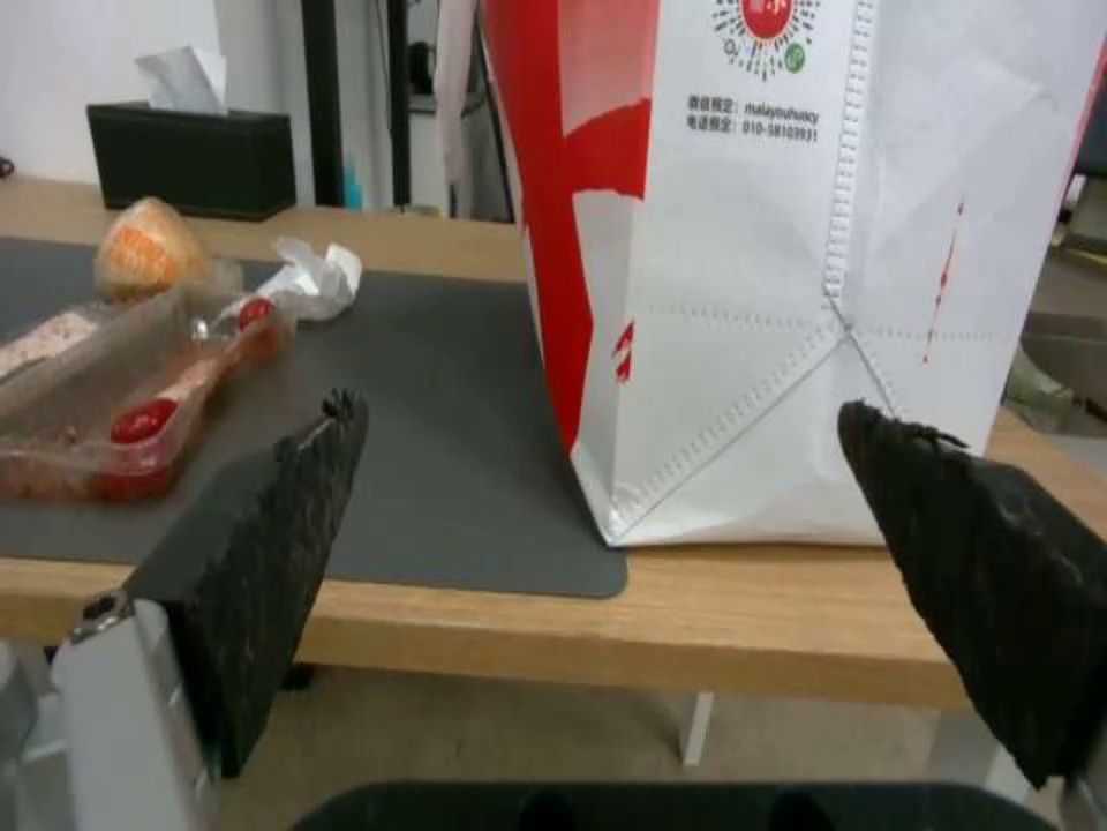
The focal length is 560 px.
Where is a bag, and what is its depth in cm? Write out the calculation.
Location: (808, 267)
Edge pixels: (527, 273), (1039, 273)
Span in the image = 1039 - 527 = 512 px
Real span ≈ 26.2 cm
Depth = focal length * real span / span in the image = 560 * 26.2 / 512 = 28.7 cm
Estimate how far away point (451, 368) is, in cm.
43.3
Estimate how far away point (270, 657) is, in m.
0.084
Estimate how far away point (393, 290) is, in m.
0.554
